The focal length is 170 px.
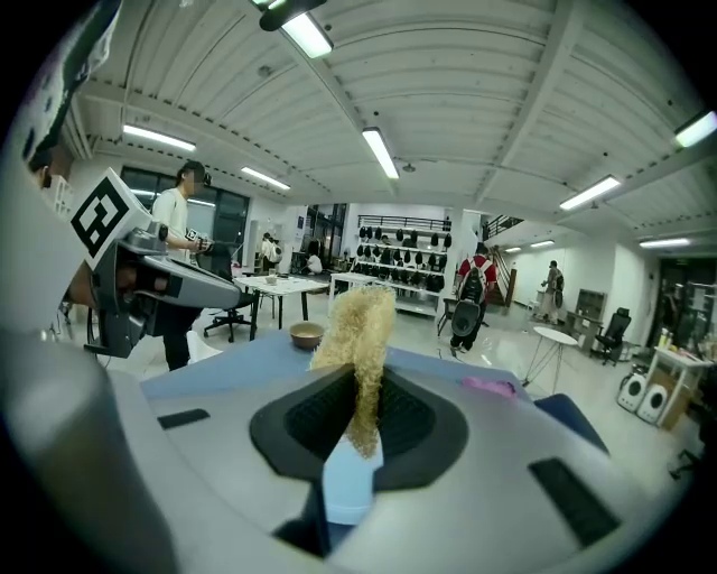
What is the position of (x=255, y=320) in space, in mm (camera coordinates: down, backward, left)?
(399, -1536, 1093)

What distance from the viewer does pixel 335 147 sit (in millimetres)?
2320

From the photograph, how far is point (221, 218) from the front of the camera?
149.41 inches

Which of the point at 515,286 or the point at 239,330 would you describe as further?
the point at 515,286

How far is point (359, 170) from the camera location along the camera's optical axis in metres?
3.07

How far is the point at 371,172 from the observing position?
305.9 centimetres

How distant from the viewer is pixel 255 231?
4173 millimetres

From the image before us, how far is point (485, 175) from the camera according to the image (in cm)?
224.9

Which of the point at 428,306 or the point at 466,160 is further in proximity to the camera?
the point at 428,306

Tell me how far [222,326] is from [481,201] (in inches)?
193.84

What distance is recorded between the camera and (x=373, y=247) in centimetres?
361.2

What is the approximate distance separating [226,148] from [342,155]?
2.19m

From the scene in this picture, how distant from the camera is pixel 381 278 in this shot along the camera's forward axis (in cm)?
361.4

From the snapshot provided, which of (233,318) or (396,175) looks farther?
(396,175)

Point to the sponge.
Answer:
[356, 326]

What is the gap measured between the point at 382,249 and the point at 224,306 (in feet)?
11.56

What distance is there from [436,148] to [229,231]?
5377 mm

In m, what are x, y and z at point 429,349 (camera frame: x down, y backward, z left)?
(0.919, -2.106, -0.889)
